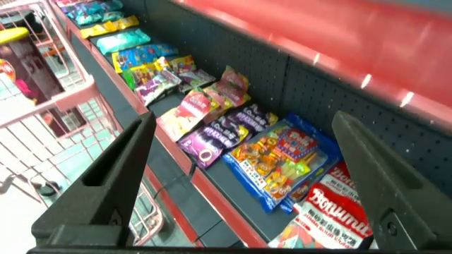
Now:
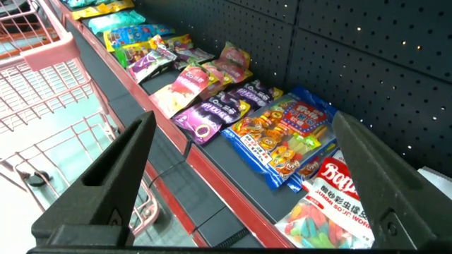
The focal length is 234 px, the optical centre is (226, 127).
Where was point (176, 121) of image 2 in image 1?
[182, 145]
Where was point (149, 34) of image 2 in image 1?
[154, 54]
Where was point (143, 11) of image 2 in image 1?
[148, 29]
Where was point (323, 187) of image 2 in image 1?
[310, 211]
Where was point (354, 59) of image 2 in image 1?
[340, 95]
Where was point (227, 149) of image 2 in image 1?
[227, 173]
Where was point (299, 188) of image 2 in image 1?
[290, 210]
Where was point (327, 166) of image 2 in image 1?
[314, 191]
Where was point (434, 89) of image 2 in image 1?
[406, 127]
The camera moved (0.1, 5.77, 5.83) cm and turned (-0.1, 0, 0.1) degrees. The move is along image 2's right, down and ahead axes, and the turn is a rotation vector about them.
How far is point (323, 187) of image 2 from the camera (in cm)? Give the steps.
Same point in image 1: (310, 211)
Lens distortion: small
With the camera's turn undone = (310, 211) rotated by (0.1, 0, -0.1) degrees = (310, 210)
Parallax in y = 210 - 187 = 23 px
Pixels from centre = 210 - 127 = 83 px
Depth = (focal length * move down - pixels from centre * move ahead) / parallax = (234 * 5.77 - 83 * 5.83) / 23 = (1350.18 - 483.89) / 23 = 866.29 / 23 = 37.7 cm
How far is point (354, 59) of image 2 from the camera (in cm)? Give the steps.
Same point in image 1: (340, 95)
Lens distortion: small
With the camera's turn undone = (340, 95) rotated by (0.1, 0, -0.1) degrees = (340, 94)
Parallax in y = 94 - 59 = 35 px
Pixels from centre = 94 - 127 = -33 px
Depth = (focal length * move down - pixels from centre * move ahead) / parallax = (234 * 5.77 - (-33) * 5.83) / 35 = (1350.18 - (-192.39)) / 35 = 1542.57 / 35 = 44.1 cm
